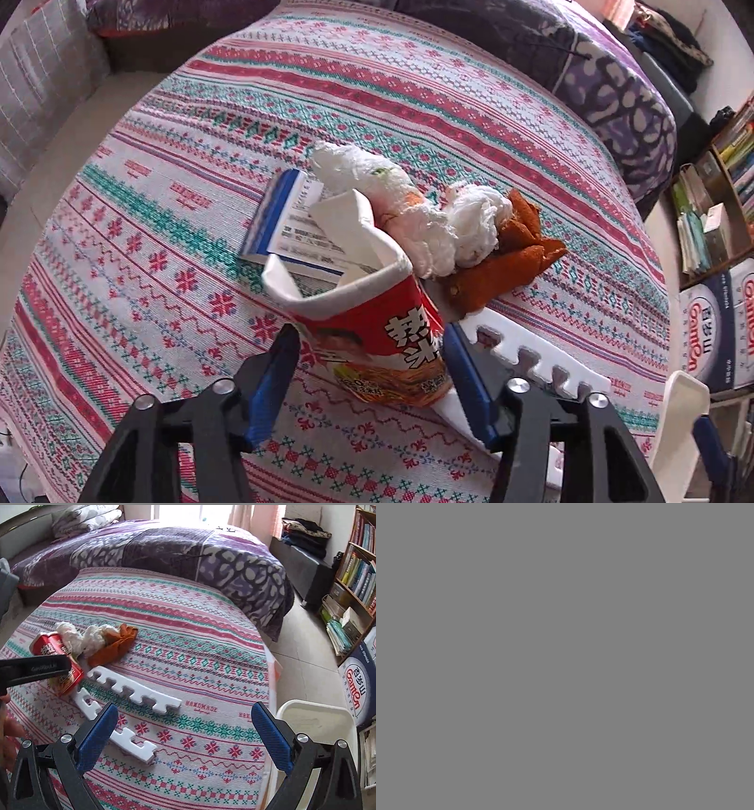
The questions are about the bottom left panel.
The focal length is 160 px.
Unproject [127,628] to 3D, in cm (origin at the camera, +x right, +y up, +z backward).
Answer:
(-9.9, 4.7, -25.3)

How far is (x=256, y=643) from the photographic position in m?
0.29

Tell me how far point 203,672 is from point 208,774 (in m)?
0.14

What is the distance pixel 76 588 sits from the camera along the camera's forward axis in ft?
1.18

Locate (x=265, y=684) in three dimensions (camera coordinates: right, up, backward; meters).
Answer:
(0.115, -0.040, -0.223)

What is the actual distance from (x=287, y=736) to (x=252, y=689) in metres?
0.16

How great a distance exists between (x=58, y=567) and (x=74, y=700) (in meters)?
0.72

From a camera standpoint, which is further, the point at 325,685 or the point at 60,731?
the point at 325,685

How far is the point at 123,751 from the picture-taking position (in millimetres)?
154

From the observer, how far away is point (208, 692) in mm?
212

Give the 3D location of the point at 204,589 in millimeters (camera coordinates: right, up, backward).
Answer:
(42, 171, -390)

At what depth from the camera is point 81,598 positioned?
1.074 feet

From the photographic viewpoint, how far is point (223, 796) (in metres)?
0.13

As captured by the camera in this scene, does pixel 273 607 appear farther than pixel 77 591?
Yes

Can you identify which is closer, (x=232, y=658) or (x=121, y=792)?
(x=121, y=792)

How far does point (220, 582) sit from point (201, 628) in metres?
0.24

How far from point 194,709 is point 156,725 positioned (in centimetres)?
5.0

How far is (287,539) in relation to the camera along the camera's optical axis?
3.542ft

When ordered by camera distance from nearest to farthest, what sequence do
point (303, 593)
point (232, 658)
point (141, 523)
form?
point (232, 658), point (303, 593), point (141, 523)

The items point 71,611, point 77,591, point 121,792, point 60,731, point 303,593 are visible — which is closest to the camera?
point 121,792

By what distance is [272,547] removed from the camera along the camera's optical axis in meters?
1.61

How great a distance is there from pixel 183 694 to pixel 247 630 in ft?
0.64

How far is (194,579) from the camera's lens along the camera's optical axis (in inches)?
17.78
